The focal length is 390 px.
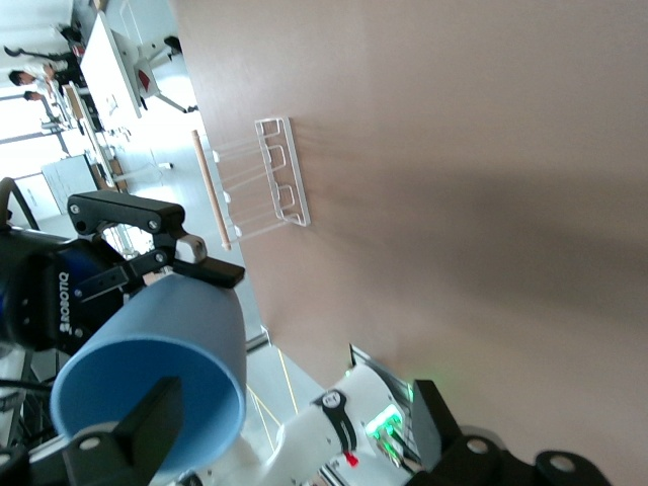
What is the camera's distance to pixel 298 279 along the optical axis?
1029 mm

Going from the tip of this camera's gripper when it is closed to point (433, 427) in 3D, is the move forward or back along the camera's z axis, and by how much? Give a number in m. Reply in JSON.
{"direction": "back", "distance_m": 0.046}

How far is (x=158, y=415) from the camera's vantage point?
0.420ft

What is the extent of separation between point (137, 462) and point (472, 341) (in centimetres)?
53.5

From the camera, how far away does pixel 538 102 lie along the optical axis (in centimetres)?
37.9

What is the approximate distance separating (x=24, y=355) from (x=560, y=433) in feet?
1.929

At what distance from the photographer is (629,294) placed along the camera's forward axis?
14.63 inches

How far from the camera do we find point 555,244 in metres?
0.415

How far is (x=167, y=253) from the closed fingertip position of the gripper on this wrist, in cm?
14.7

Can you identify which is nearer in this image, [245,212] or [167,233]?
[167,233]

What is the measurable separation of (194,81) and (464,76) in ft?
3.098

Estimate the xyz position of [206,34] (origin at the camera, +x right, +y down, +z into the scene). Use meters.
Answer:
(-0.301, -0.523, 0.970)

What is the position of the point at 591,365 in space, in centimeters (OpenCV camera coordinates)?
(29.3, 13.3, 42.9)

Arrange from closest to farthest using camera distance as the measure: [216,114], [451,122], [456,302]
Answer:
[451,122] → [456,302] → [216,114]

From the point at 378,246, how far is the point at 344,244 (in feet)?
0.338

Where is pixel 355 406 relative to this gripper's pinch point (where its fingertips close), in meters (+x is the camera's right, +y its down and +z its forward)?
(0.069, 0.265, 0.619)

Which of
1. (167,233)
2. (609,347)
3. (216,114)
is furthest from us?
(216,114)

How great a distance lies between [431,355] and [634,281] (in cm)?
35.5

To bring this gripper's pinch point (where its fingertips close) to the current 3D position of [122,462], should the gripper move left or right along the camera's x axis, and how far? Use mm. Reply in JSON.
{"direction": "left", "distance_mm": 42}

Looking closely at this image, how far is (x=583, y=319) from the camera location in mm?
418

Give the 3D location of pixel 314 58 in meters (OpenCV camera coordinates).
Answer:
(-0.020, -0.308, 0.645)

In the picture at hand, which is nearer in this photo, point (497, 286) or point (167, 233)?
point (167, 233)

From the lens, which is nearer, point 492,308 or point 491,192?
point 491,192

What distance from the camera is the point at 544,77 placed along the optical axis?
36.7cm

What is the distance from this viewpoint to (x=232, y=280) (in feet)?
0.885

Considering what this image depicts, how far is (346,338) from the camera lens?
90.9 cm

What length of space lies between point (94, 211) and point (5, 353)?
4.51 inches
